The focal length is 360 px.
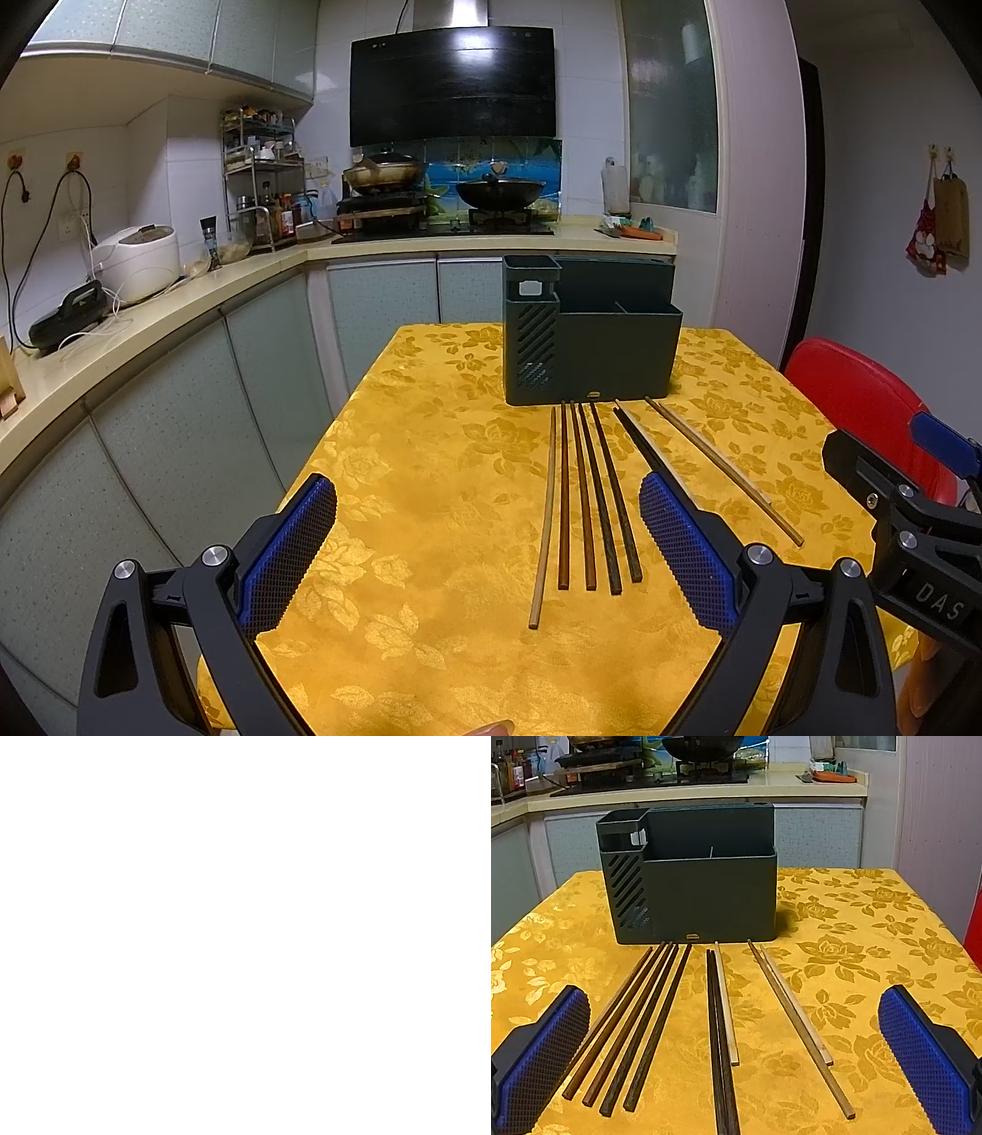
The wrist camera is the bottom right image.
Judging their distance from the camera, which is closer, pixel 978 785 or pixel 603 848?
pixel 603 848

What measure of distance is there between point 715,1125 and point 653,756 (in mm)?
1617

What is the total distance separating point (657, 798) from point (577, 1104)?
1.012 metres

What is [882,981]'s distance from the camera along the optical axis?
37.1cm

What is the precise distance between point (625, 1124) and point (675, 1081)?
55 mm

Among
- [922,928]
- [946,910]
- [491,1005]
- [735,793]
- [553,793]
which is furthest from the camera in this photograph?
[553,793]

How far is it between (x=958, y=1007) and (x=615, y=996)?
36.0 cm

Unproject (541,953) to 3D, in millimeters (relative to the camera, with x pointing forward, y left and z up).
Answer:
(436, 263, -30)

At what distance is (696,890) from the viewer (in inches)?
16.42

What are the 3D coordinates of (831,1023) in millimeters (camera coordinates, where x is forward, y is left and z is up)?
(323, -89, -84)

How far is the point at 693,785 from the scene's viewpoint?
3.531 ft

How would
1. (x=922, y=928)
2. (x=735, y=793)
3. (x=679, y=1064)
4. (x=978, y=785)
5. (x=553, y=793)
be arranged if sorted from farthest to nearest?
(x=553, y=793) → (x=735, y=793) → (x=978, y=785) → (x=922, y=928) → (x=679, y=1064)

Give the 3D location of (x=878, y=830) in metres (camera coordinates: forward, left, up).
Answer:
(0.963, -0.420, 0.299)

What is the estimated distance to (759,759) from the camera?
58.39 inches

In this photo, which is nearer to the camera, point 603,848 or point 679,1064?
point 679,1064

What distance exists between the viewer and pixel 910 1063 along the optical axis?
0.089m

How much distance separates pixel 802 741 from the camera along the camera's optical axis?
4.702 feet

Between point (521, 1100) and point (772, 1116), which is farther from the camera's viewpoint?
point (772, 1116)

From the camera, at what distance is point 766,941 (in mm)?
457

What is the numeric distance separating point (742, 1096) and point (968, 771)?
0.947 metres

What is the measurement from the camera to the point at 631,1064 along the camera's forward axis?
284 mm

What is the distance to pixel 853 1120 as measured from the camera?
0.231 metres

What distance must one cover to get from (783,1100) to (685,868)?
10.58 inches
